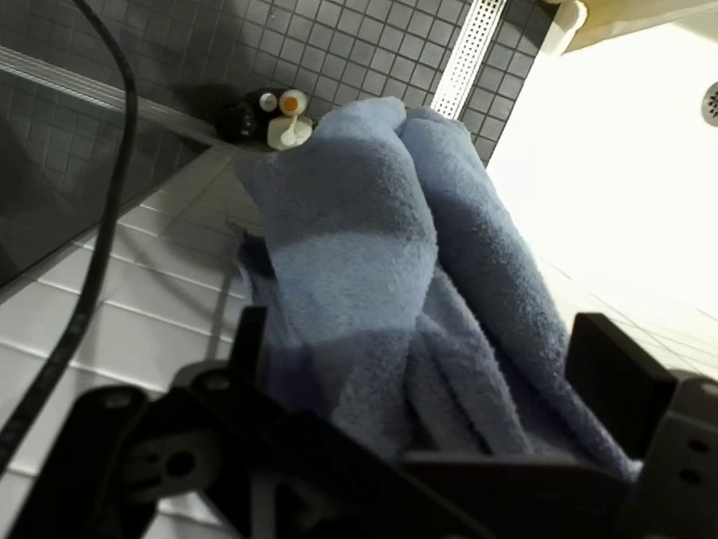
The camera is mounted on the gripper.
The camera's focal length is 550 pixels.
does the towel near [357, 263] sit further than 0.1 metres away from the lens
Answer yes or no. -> yes
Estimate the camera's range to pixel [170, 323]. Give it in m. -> Estimated at 0.332 metres.
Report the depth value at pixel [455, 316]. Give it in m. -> 0.230 metres.
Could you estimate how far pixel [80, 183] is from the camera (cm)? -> Looks like 127.1 centimetres.
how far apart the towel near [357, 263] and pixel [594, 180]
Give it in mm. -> roughly 1299 millimetres
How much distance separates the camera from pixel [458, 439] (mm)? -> It's roughly 177 millimetres from the lens.
